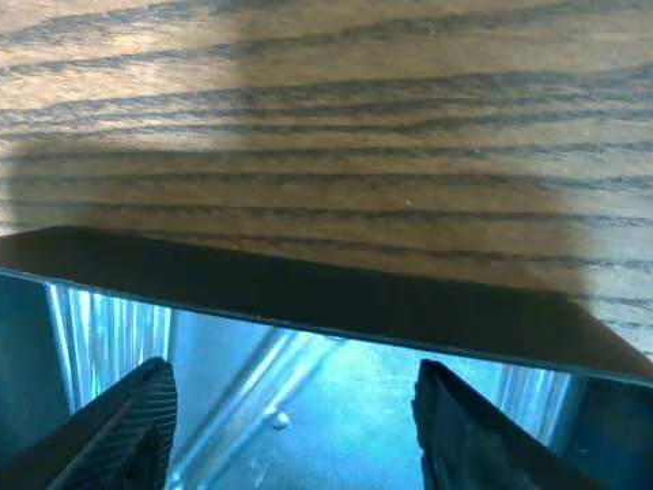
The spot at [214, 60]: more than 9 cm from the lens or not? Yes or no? Yes
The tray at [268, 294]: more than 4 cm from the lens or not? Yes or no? Yes
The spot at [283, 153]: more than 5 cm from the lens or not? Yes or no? Yes
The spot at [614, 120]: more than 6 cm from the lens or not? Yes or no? Yes
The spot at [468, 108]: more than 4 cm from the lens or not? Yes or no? Yes
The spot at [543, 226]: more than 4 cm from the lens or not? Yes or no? Yes
